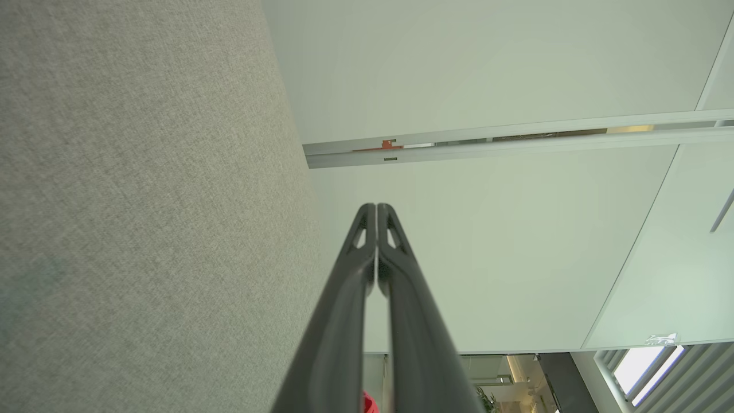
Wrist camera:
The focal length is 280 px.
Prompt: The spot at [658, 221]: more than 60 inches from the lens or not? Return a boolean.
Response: false

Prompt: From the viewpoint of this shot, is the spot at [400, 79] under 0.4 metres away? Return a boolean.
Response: false

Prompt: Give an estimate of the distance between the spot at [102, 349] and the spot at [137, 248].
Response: Just about 52 millimetres.

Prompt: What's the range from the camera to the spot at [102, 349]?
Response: It's roughly 130 millimetres from the lens.

